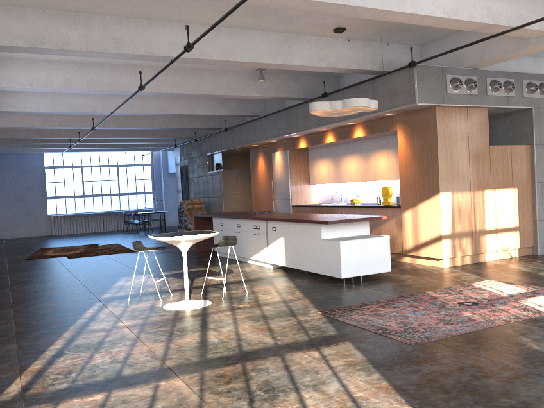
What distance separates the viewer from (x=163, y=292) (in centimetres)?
875

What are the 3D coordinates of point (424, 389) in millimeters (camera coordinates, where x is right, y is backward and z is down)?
(1069, -3910, 1304)

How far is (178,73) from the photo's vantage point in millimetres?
11428

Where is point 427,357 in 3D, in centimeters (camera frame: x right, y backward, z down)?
(129, -464, 127)

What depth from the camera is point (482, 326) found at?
17.9 feet

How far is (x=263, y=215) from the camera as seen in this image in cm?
1122

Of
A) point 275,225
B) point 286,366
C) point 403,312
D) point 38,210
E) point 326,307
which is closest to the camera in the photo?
point 286,366

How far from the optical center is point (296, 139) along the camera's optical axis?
13.9 m

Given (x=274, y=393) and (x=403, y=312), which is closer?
(x=274, y=393)

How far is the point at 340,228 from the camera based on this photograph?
29.1 feet

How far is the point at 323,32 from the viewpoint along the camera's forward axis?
30.1 ft

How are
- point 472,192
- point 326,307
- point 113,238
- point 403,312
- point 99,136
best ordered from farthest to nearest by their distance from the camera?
point 113,238 > point 99,136 > point 472,192 > point 326,307 > point 403,312

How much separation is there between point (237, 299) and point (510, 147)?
5720 millimetres

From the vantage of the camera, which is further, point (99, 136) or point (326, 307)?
point (99, 136)

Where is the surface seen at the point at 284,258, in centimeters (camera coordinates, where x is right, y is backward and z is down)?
(22, -998, 95)

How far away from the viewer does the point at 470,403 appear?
361 cm

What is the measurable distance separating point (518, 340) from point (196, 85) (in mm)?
8438

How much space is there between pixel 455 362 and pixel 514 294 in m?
2.76

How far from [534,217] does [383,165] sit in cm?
311

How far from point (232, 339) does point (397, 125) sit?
5938 mm

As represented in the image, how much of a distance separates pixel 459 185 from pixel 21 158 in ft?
68.4

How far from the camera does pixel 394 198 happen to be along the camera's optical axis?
11.7 m
